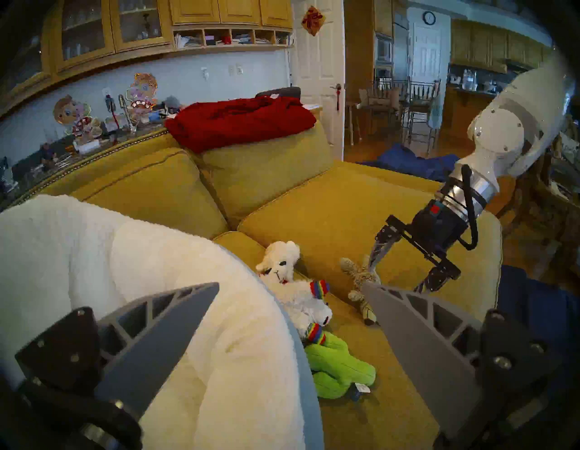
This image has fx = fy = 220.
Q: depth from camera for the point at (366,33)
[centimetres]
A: The range from the camera to the point at (366,33) is 271.2 cm.
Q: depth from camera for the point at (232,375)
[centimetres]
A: The range from the camera to the point at (232,375) is 16.4 cm.
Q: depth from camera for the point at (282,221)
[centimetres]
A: The range from the camera to the point at (282,221) is 64.5 cm.
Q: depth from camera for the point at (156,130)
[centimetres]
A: The range from the camera to the point at (156,130) is 74.1 cm.
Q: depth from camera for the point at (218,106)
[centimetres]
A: The range from the camera to the point at (218,106) is 83.7 cm.
